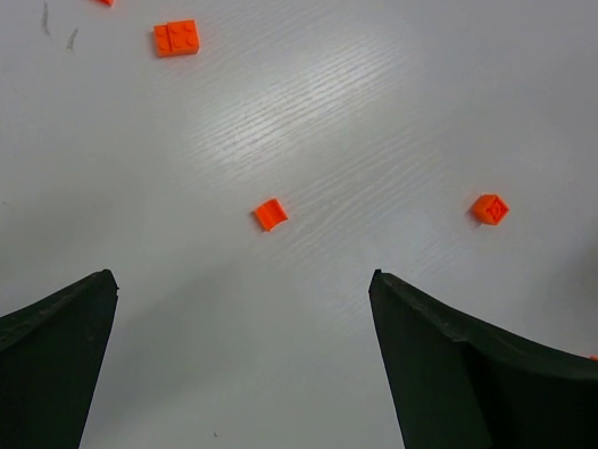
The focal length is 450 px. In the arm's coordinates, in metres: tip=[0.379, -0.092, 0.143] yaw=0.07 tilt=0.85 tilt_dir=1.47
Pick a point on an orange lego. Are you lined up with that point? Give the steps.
Orange lego: at (177, 39)
Where the gripper would land if lowered straight down: (208, 250)
Error right in the image ≈ -0.017 m
Error up in the image ≈ 0.123 m
Image right, in the arm's axes = (cos(yaw), sin(yaw)) = (cos(0.07), sin(0.07)) = (0.998, 0.070)
Image up, in the arm's axes = (-sin(yaw), cos(yaw)) = (-0.070, 0.998)
Move = error right × image right + error up × image up = -0.017 × (0.998, 0.070) + 0.123 × (-0.070, 0.998) = (-0.026, 0.122) m
New position = tip + move = (0.379, -0.092) + (-0.026, 0.122) = (0.353, 0.030) m
Length of the move = √((-0.026)² + 0.122²) = 0.125 m
Lined up (within 0.02 m)? 0.125 ≥ 0.02, so no
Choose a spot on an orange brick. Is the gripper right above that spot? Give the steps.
Orange brick: at (490, 209)
Where the gripper would land if lowered straight down: (208, 250)
Error right in the image ≈ 0.198 m
Error up in the image ≈ 0.023 m
Image right, in the arm's axes = (cos(yaw), sin(yaw)) = (cos(0.07), sin(0.07)) = (0.998, 0.070)
Image up, in the arm's axes = (-sin(yaw), cos(yaw)) = (-0.070, 0.998)
Move = error right × image right + error up × image up = 0.198 × (0.998, 0.070) + 0.023 × (-0.070, 0.998) = (0.196, 0.037) m
New position = tip + move = (0.379, -0.092) + (0.196, 0.037) = (0.575, -0.055) m
Length of the move = √(0.196² + 0.037²) = 0.199 m
Lined up (within 0.02 m)? 0.199 ≥ 0.02, so no
